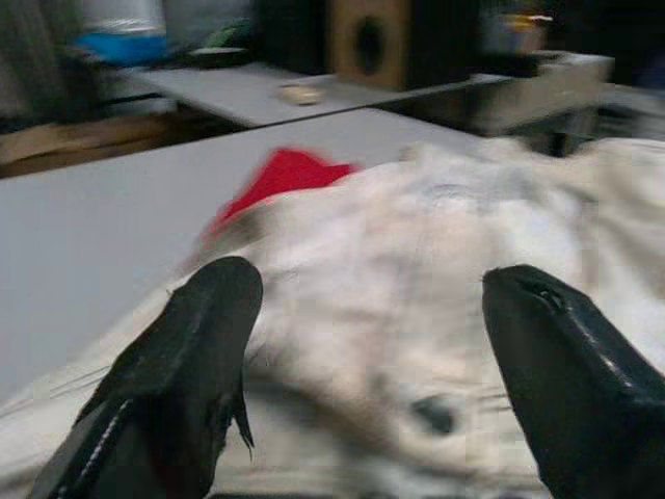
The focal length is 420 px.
**For a two-finger grasp, how wide is the dark button located at column 434, row 410?**
1.1 cm

**Which sits in front relative to the camera, the dark button located at column 434, row 410 or the red garment located at column 292, row 168?**
the dark button

